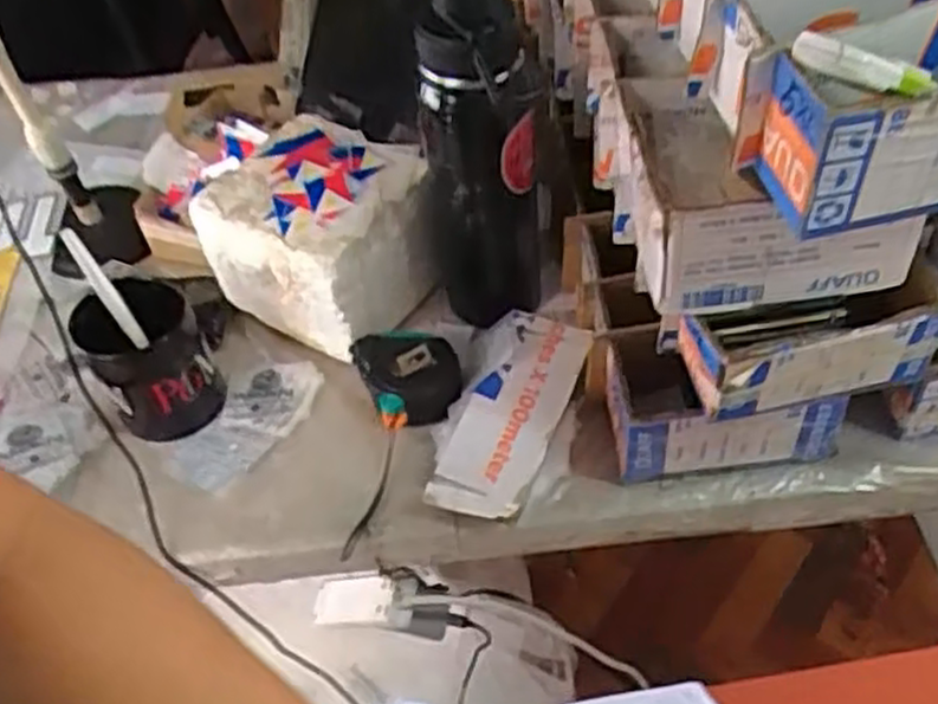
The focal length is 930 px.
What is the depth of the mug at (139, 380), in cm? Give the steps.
Edge pixels: (113, 280), (205, 426)
Physical size: about 12.7 cm
Apparent size = sqrt((205 - 113)^2 + (426 - 280)^2) = 173 px
Distance from the camera = focal length * physical size / apparent size = 930 * 12.7 / 173 = 68.3 cm
